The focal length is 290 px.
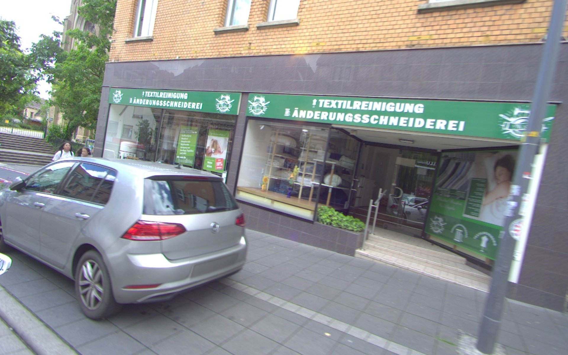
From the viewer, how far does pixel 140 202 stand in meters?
2.64

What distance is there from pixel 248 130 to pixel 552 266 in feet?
20.8

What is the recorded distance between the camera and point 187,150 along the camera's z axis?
9272 mm

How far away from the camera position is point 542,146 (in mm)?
2740

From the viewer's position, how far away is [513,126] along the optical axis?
4.58 m

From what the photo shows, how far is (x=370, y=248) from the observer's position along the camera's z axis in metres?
6.05

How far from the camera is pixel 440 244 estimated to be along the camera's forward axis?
651 centimetres

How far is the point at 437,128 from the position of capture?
202 inches

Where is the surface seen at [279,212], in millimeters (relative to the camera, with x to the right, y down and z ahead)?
(-131, 593, 6756)

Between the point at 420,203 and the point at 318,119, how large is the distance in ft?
21.9

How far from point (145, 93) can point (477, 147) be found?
9.49 meters

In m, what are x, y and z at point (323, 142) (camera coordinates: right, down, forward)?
(1.03, -1.10, 7.80)

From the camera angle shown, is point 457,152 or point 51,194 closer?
point 51,194

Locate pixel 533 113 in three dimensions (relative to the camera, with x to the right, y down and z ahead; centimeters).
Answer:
(236, -66, 277)

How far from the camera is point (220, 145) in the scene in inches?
337

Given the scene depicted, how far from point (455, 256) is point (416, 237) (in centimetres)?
138

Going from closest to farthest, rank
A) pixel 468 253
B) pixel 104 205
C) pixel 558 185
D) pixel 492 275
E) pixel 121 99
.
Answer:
pixel 104 205, pixel 558 185, pixel 492 275, pixel 468 253, pixel 121 99

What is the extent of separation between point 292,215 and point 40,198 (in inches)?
173

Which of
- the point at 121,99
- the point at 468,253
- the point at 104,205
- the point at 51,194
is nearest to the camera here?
the point at 104,205

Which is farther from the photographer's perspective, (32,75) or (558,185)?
(32,75)

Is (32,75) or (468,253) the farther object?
(32,75)

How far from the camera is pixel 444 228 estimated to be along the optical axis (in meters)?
6.54

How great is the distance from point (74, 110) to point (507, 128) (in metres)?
22.4
